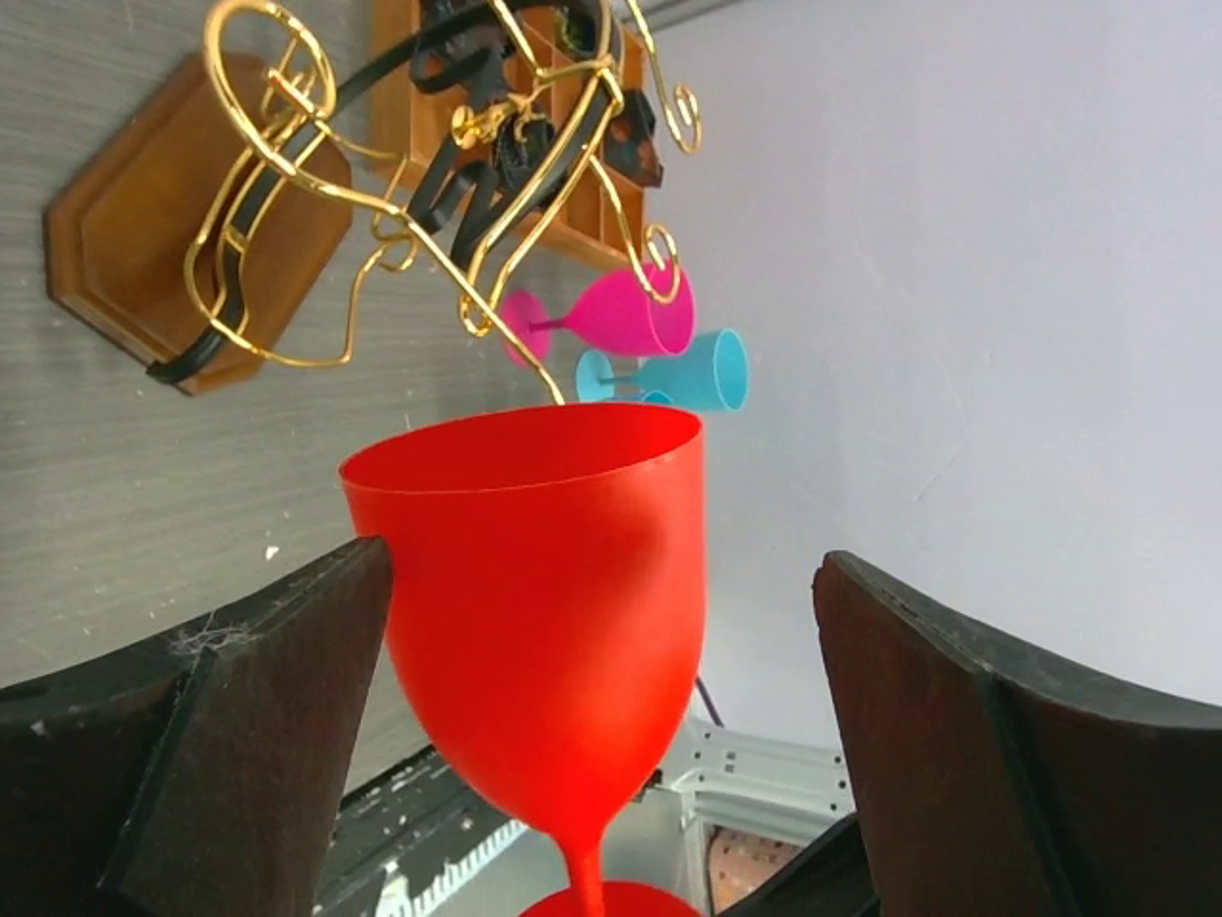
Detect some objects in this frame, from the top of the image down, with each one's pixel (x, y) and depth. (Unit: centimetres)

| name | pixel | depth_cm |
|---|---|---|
| wooden box | [403, 119] | 55.6 |
| pink plastic goblet | [615, 316] | 63.9 |

